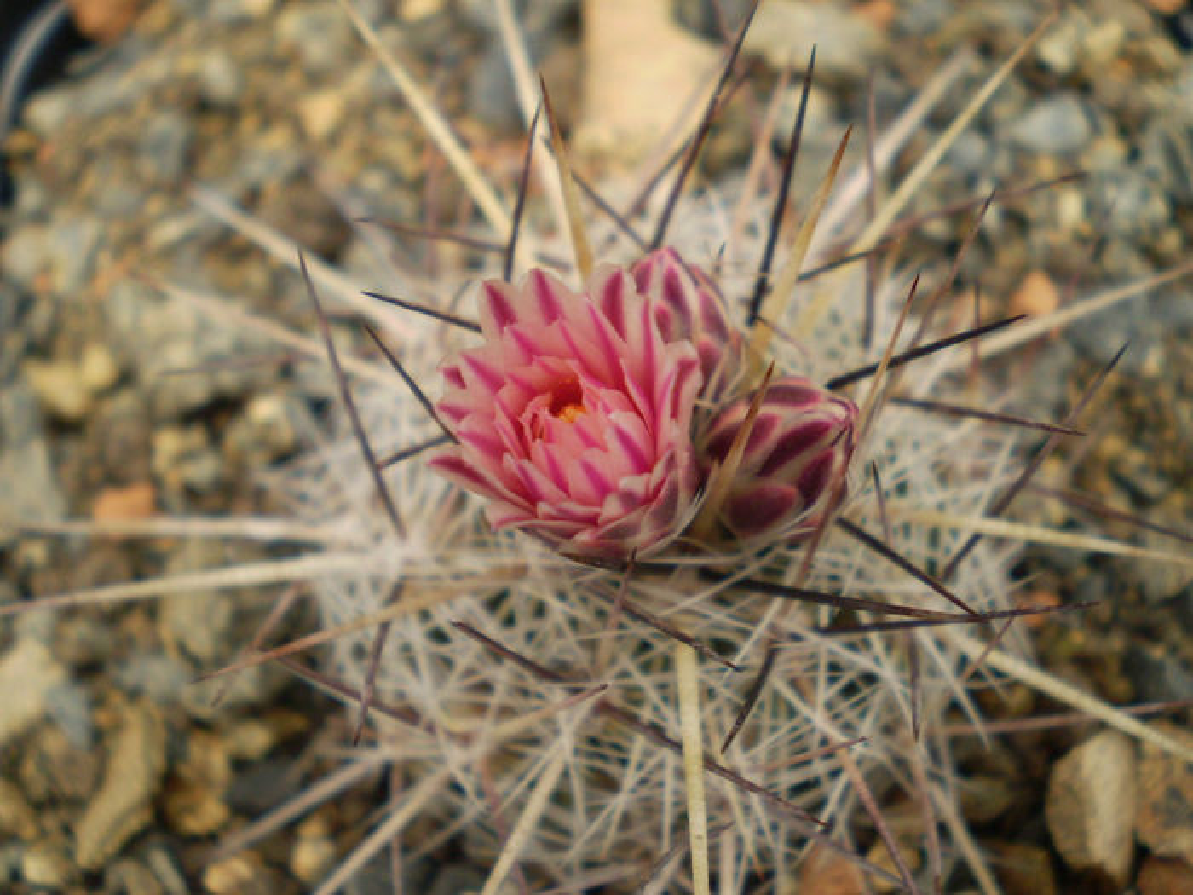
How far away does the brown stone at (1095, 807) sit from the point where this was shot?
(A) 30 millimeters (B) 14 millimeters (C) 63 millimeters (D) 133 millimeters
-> D
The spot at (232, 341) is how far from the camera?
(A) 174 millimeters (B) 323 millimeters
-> A
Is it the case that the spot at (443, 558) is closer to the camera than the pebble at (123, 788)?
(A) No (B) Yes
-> B
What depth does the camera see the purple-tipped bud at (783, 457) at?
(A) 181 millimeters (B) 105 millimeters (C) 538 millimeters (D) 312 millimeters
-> B
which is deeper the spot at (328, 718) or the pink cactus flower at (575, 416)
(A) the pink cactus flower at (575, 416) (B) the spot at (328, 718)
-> B
